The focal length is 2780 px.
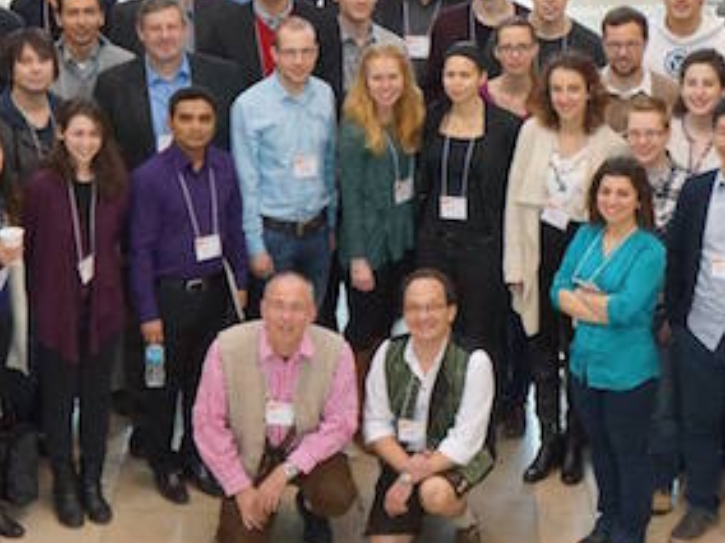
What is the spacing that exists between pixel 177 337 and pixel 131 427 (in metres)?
0.80

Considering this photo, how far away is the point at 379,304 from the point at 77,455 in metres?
1.14

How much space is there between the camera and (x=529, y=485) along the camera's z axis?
942 cm

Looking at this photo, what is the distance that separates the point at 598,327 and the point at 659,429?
669mm

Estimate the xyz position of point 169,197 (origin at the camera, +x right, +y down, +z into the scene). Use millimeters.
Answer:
(-615, -237, 8881)

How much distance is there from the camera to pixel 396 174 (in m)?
9.14

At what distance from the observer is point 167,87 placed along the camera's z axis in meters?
9.31

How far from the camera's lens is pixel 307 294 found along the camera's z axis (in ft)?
27.6

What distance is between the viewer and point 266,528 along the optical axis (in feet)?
28.8

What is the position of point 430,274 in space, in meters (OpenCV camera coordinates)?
(0.21, 0.01, 8.53)

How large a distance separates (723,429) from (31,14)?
2.93m

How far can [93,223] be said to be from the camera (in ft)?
28.7

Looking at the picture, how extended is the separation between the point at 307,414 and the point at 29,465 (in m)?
1.11

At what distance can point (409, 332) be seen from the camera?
28.2 ft

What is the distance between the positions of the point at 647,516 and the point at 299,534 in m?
1.13

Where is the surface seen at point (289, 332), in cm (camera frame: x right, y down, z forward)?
(-22, 19, 845)

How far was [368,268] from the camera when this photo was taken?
924 cm

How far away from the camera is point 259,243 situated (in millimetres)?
9137
